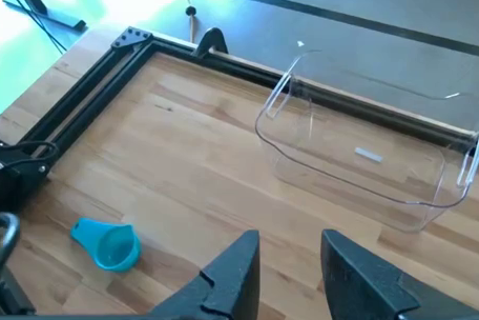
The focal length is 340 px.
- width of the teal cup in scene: 6 centimetres.
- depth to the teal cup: 47 centimetres.
